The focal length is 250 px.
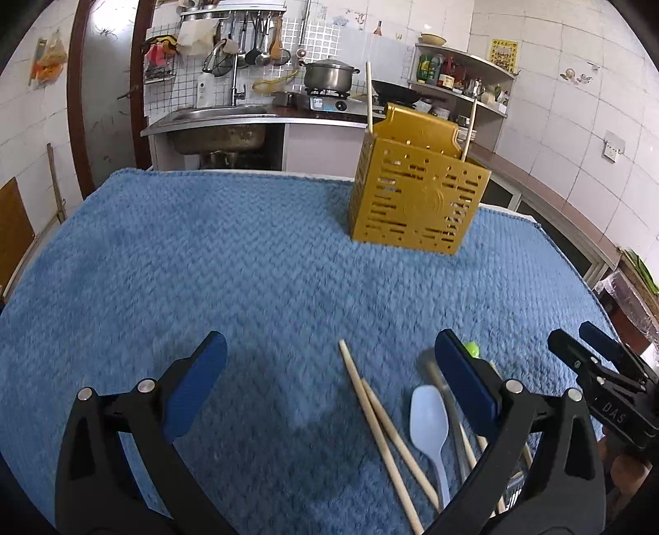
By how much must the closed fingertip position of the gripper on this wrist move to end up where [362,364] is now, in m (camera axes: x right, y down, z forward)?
(0.026, 0.046, 0.059)

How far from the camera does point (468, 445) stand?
0.442 feet

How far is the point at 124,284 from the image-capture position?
0.656 ft

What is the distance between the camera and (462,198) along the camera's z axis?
0.27 m

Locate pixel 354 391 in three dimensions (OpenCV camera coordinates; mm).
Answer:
(19, 95, 171)

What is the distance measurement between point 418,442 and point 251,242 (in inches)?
10.10

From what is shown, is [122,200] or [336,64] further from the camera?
[336,64]

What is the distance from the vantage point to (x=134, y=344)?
6.23 inches

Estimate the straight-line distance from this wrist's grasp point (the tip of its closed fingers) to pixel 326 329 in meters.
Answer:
0.08

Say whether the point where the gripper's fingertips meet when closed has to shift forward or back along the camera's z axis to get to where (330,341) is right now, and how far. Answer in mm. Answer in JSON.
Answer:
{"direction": "forward", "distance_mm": 71}

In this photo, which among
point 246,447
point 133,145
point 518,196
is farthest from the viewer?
point 133,145

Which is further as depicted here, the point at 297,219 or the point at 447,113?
the point at 447,113

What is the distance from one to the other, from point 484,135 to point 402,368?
6.510 feet

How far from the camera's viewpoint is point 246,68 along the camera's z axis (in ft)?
3.51

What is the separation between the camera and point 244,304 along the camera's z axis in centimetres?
21.5

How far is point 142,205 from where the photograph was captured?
0.31 meters

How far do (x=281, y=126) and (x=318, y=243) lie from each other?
911mm

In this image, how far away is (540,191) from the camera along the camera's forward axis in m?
0.87

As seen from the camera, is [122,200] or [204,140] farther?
[204,140]

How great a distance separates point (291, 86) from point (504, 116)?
1451mm

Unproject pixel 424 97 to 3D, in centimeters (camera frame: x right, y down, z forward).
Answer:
(51.0, -88.9, 109.0)

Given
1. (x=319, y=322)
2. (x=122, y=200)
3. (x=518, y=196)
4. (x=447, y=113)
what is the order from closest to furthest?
(x=319, y=322) < (x=122, y=200) < (x=518, y=196) < (x=447, y=113)

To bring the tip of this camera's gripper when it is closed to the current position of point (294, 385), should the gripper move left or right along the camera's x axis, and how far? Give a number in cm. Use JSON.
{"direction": "left", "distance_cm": 2.5}

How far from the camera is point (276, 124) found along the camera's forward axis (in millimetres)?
1004

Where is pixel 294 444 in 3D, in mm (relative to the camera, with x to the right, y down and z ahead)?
(-23, 119, 134)

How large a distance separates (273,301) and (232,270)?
0.190ft

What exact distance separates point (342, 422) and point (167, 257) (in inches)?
9.34
